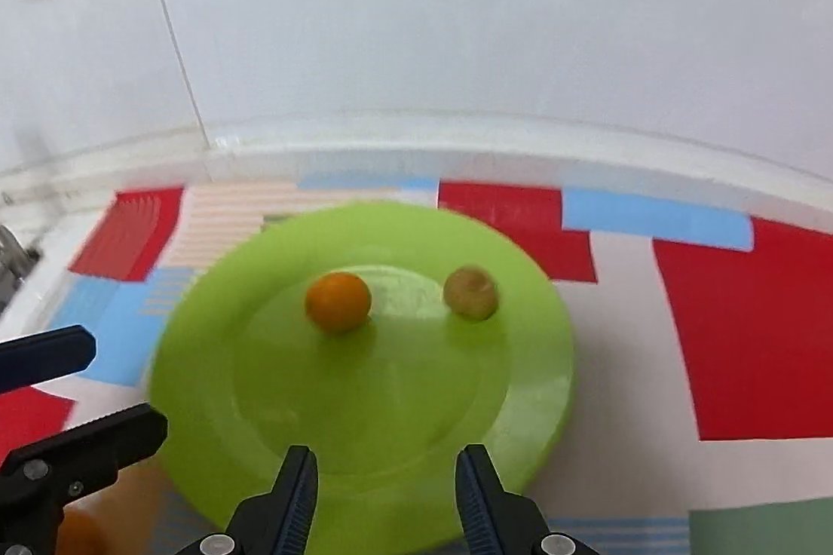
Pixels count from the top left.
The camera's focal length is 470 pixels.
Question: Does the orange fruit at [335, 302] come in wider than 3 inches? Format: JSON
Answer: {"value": false}

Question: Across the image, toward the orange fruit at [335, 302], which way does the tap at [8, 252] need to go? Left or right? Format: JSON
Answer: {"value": "right"}

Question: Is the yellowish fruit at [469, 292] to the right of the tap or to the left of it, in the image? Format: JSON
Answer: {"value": "right"}

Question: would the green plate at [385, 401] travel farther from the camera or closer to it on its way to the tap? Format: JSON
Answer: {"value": "farther"}

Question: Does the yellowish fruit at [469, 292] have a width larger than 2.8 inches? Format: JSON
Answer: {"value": false}

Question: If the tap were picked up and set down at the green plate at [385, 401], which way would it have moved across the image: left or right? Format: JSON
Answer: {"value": "right"}

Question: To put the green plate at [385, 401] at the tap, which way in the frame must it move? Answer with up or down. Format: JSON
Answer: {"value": "up"}

